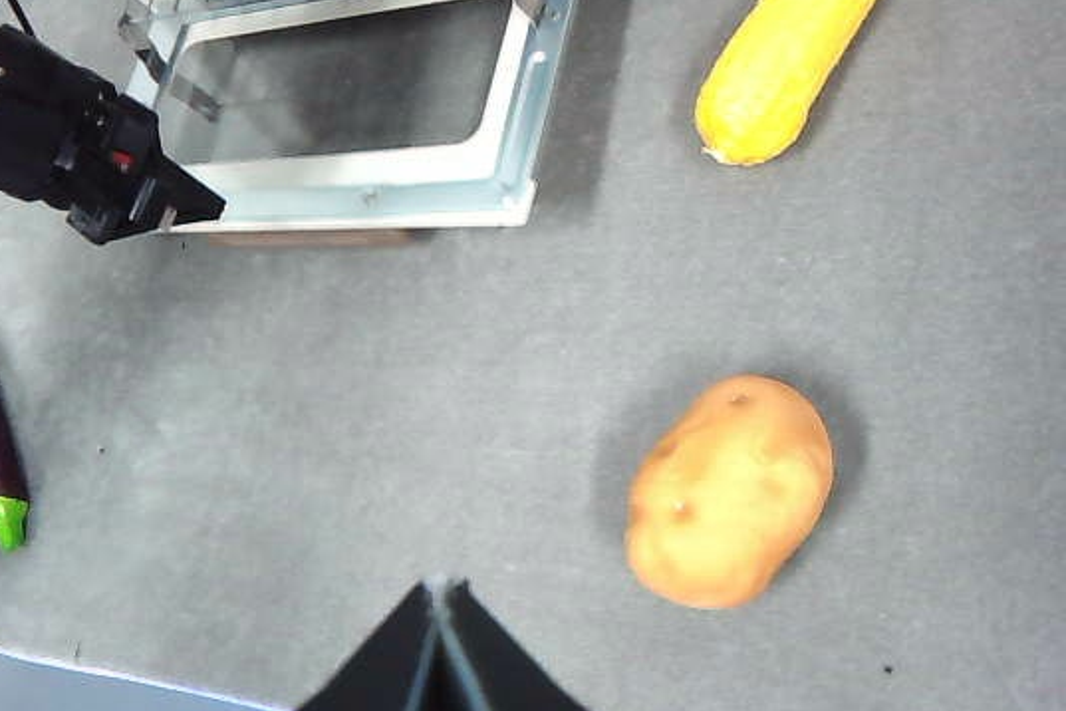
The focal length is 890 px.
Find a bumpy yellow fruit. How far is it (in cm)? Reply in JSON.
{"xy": [769, 76], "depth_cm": 37.2}
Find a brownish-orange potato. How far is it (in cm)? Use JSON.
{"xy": [729, 493], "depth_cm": 32.2}
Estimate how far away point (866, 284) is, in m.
0.372
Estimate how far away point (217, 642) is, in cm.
47.0
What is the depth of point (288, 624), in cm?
45.4
